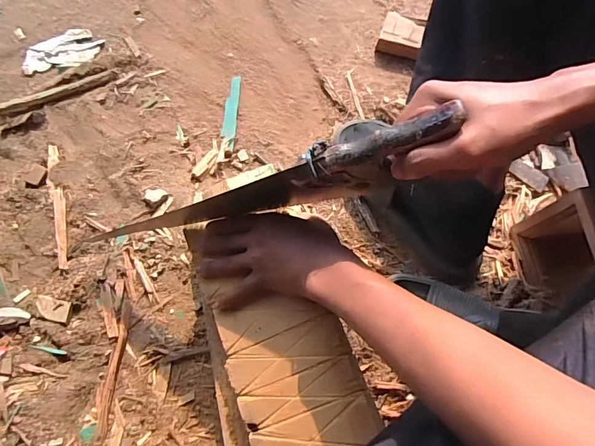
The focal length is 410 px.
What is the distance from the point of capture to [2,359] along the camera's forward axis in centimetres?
51.3

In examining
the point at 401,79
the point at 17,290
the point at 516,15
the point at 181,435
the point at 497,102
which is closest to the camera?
the point at 497,102

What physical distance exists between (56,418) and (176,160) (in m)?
0.369

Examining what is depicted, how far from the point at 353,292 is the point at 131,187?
0.414 meters

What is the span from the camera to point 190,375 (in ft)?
1.695

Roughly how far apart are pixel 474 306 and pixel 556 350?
206 mm

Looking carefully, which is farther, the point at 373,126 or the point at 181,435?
the point at 373,126

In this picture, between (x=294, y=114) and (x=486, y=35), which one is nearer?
(x=486, y=35)

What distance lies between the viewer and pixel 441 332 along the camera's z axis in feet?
0.822

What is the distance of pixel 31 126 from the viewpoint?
0.620m

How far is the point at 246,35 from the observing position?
0.668m

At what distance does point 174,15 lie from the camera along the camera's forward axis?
0.678 meters

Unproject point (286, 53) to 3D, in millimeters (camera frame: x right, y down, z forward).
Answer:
(-19, -277, 661)

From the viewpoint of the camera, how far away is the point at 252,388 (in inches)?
15.91

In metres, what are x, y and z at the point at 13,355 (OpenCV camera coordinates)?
(-0.362, 0.169, 0.518)

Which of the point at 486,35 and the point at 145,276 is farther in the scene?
the point at 145,276

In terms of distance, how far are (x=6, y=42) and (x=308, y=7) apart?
501 mm

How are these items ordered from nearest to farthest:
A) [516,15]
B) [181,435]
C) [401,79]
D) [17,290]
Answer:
[516,15]
[181,435]
[17,290]
[401,79]

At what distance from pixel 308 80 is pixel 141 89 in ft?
0.866

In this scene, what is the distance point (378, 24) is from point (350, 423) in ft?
1.995

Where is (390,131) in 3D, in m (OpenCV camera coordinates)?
(0.065, -0.064, 0.283)

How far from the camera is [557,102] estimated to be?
250mm

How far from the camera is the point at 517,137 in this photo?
0.255m
